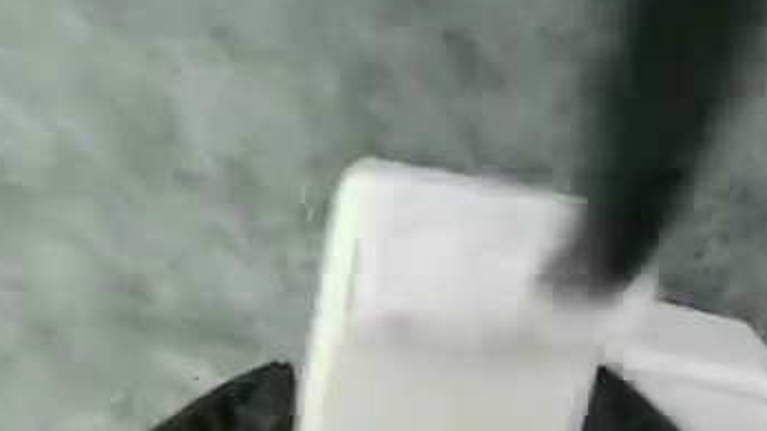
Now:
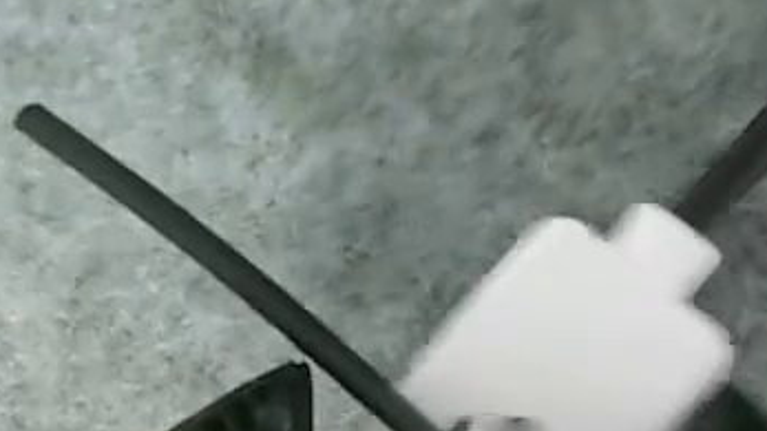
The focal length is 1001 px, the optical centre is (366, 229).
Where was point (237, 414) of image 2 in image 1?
on the gripper
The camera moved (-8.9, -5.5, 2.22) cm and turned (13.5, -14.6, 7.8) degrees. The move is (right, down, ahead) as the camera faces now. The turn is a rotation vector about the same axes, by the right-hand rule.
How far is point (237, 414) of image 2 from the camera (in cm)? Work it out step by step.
Same point in image 1: it moves with the camera, so can't triangulate
Depth ≈ 11.7 cm
